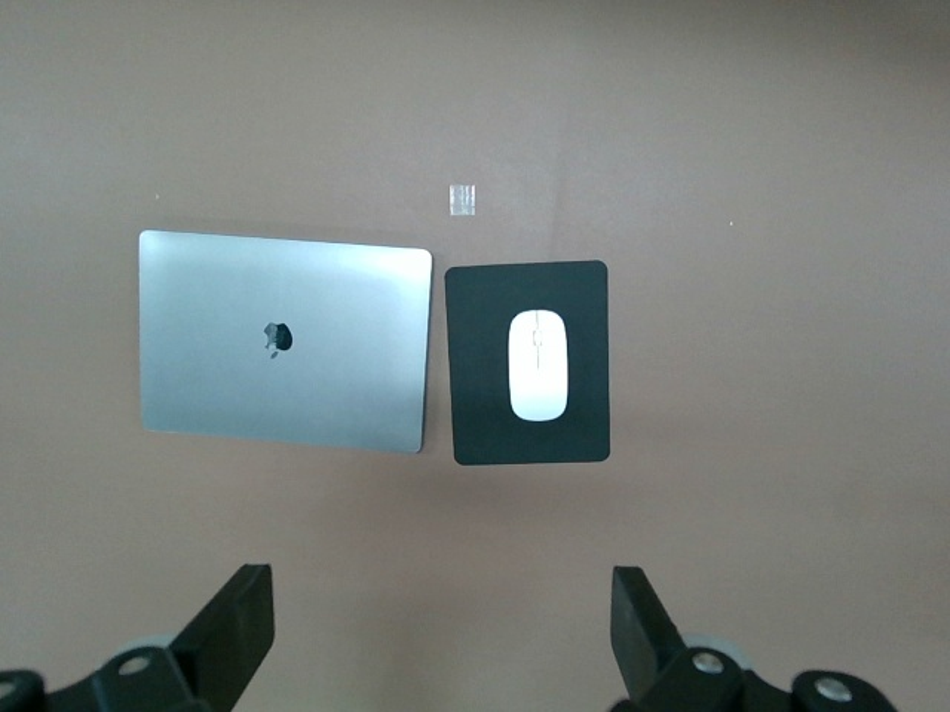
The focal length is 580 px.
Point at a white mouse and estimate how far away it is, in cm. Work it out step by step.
Location: (536, 333)
Endpoints: (536, 310), (540, 420)
Size in the image = √((540 - 536)² + (420 - 310)²) = 110 px
Real size ≈ 11.3 cm
Distance = focal length × real size / size in the image = 580 × 11.3 / 110 = 59.6 cm
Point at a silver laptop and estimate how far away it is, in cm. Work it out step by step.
Location: (275, 340)
Endpoints: (139, 331), (426, 351)
Size in the image = √((426 - 139)² + (351 - 331)²) = 288 px
Real size ≈ 30.5 cm
Distance = focal length × real size / size in the image = 580 × 30.5 / 288 = 61.4 cm
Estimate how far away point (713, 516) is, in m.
0.603
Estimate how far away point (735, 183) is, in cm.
55.6
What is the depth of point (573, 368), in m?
0.589
